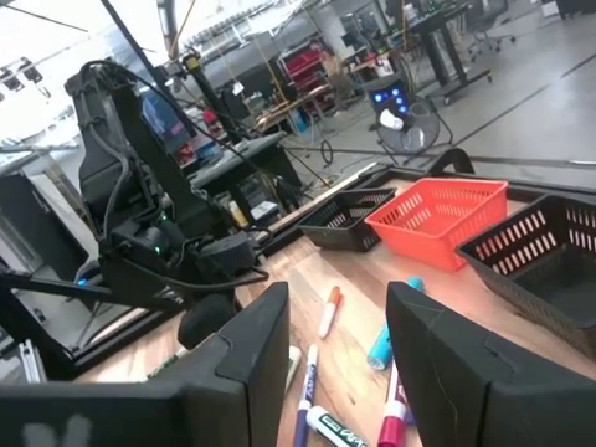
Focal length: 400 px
The estimated depth of the point at 458,29 from the camera is 4.10 m.
As the crow flies, the point at 3,76 to the point at 368,236 is 4.15 m.
The distance between the lens and the point at 301,94 is 3.94 m.
The depth of the point at 167,329 is 0.70 m.
Straight-line distance, the point at 323,108 to the point at 517,333: 3.90 m.
Of the point at 517,333 and the point at 368,236, the more remote from the camera is the point at 368,236.
The distance from the camera to the point at 3,76 is 3.48 m.
